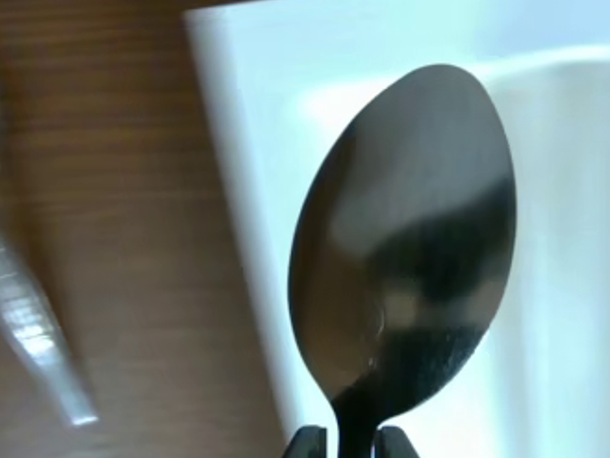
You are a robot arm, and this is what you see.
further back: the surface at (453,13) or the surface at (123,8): The surface at (123,8).
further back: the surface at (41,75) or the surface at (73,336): The surface at (73,336).
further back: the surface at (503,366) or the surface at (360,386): The surface at (503,366).
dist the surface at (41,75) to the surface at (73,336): 8.7 centimeters.
